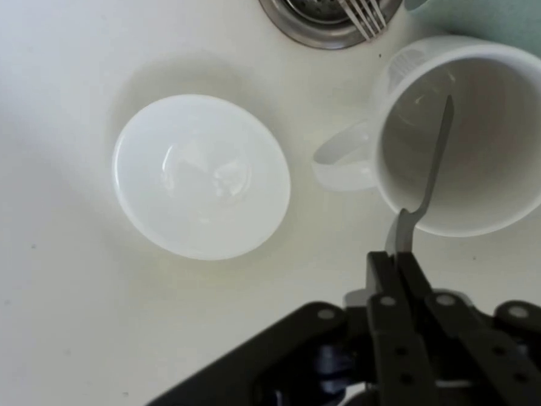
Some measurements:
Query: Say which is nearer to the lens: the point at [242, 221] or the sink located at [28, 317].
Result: the sink located at [28, 317]
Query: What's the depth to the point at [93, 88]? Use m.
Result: about 0.362 m
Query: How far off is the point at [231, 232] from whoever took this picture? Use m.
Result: about 0.386 m
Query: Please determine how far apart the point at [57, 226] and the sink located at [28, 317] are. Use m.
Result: about 0.073 m
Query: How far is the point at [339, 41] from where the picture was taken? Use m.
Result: about 0.336 m
